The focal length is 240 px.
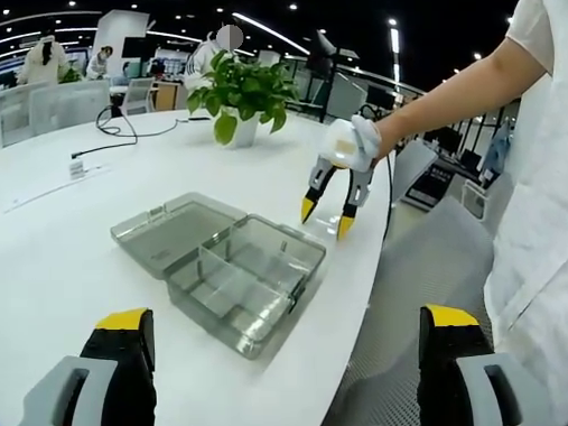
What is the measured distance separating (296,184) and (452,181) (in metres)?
2.747

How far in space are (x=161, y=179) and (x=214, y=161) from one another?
17.7 cm

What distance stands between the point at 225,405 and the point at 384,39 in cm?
551.9

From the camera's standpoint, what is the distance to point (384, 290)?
30.9 cm

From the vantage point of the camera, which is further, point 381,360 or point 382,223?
point 382,223

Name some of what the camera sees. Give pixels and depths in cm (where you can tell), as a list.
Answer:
- white worktop (9, 275)
- potted plant (239, 96): 62.5 cm
- black cable (129, 129)

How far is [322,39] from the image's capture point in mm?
1667

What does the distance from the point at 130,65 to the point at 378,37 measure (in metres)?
4.666

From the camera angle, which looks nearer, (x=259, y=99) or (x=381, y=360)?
(x=381, y=360)

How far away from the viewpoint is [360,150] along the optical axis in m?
0.295

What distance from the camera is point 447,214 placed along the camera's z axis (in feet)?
0.968

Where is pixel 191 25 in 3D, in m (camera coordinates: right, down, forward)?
(-2.161, -4.321, 3.857)

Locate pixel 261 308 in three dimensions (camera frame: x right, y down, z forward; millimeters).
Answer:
(-25, 107, 248)

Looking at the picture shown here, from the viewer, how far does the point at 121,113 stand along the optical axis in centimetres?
206.0

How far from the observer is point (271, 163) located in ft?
2.232

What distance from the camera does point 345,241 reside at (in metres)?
0.409

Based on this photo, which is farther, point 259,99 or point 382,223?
point 259,99

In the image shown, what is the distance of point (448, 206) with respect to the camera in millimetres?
302
